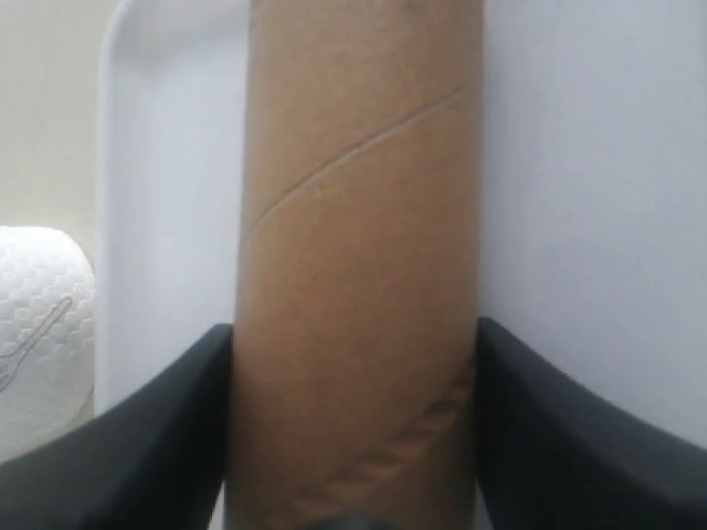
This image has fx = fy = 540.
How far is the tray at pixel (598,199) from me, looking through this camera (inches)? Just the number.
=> 4.6
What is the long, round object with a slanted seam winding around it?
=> A cardboard tube
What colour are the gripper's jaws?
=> The gripper's jaws are black.
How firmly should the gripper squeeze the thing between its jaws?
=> Gently, to avoid crushing it
